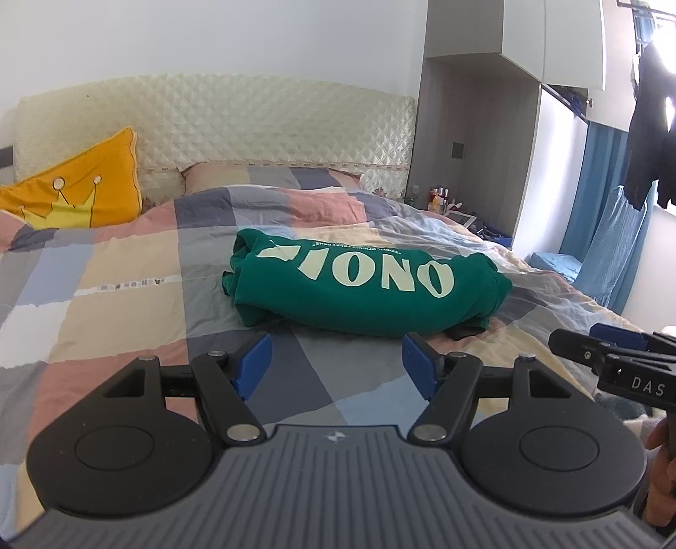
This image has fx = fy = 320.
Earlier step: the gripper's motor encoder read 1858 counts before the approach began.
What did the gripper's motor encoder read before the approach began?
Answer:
1858 counts
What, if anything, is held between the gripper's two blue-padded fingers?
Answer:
Nothing is held between the gripper's fingers.
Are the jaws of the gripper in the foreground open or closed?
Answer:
The gripper's jaws are open, with a wide gap between them.
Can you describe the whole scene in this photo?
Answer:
A black gripper with blue pads faces a bed covered in a multicoloured patchwork pattern, with a green bundle of fabric with white lettering lying on it. A yellow pillow with a crown design rests near a padded cream headboard. On the right are pale cabinets, some hanging garments and part of a hand near a black device.
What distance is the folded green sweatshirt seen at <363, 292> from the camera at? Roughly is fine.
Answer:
about 47cm
